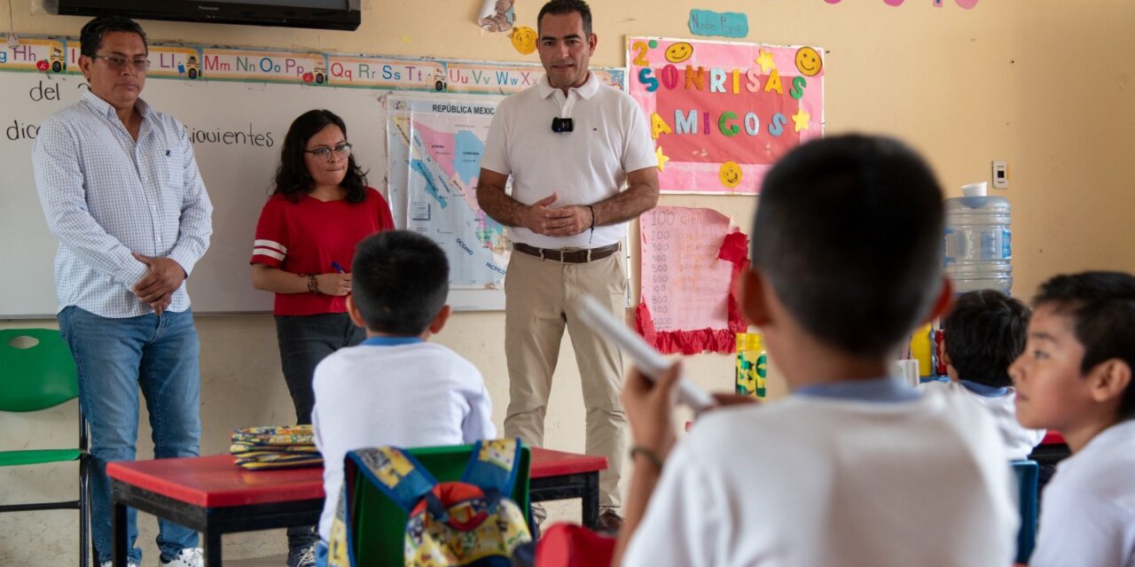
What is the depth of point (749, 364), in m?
5.062
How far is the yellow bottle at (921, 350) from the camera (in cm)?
466.8
